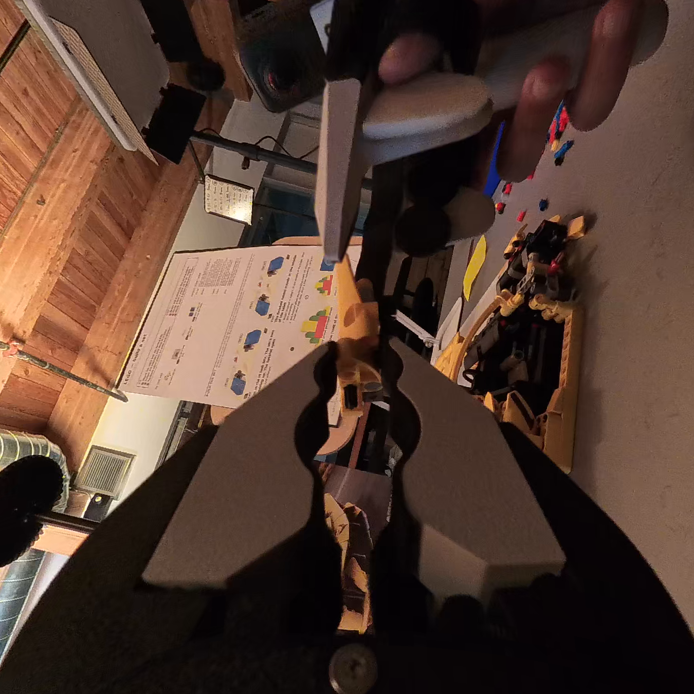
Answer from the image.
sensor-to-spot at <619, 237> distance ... 23.2 cm
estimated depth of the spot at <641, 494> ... 15.7 cm
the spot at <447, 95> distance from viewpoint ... 14.6 cm
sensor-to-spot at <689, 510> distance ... 13.4 cm
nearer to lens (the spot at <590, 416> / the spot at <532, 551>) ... The spot at <532, 551>
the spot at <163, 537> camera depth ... 6.8 cm
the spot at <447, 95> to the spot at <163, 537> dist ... 15.4 cm
